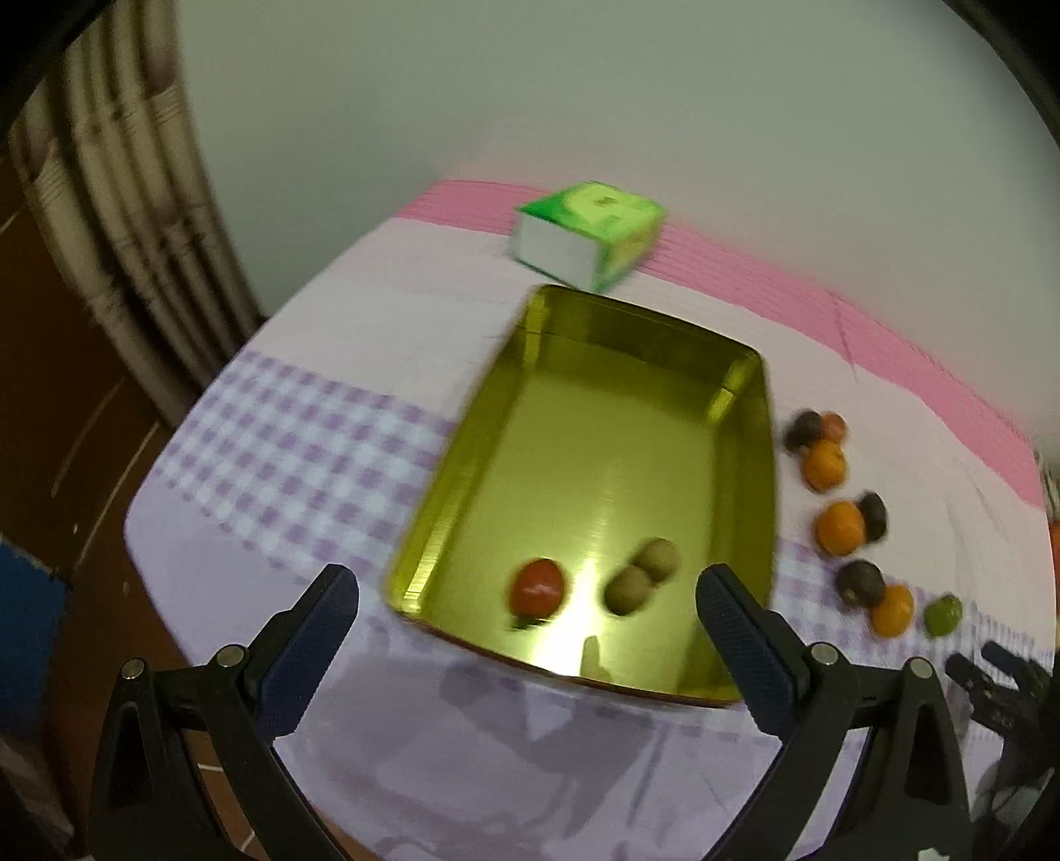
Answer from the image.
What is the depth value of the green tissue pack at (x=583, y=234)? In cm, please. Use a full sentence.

The camera sees the green tissue pack at (x=583, y=234) at a depth of 30.4 centimeters.

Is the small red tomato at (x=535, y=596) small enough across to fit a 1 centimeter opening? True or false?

False.

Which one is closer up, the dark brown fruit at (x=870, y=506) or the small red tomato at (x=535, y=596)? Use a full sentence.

The dark brown fruit at (x=870, y=506) and the small red tomato at (x=535, y=596) differ in depth, and the closer of them is the small red tomato.

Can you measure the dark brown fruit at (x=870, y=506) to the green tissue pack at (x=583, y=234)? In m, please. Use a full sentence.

The straight-line distance between the dark brown fruit at (x=870, y=506) and the green tissue pack at (x=583, y=234) is 0.313 meters.

